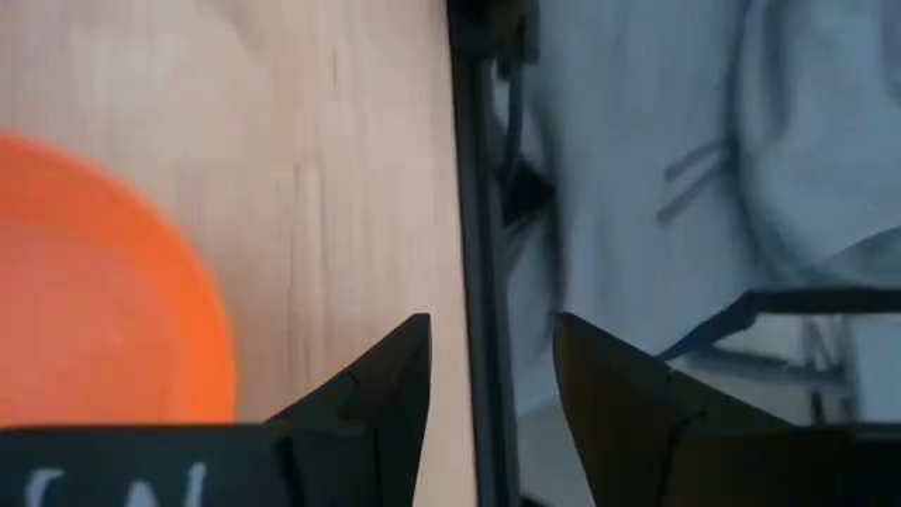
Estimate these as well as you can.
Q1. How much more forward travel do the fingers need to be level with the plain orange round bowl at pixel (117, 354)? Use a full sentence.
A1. Measured along the approach axis, the fingertips are short of the plain orange round bowl at pixel (117, 354) by 2.1 cm.

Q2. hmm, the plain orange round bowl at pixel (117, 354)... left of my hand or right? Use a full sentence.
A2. From the hand's current position, the plain orange round bowl at pixel (117, 354) is to the left.

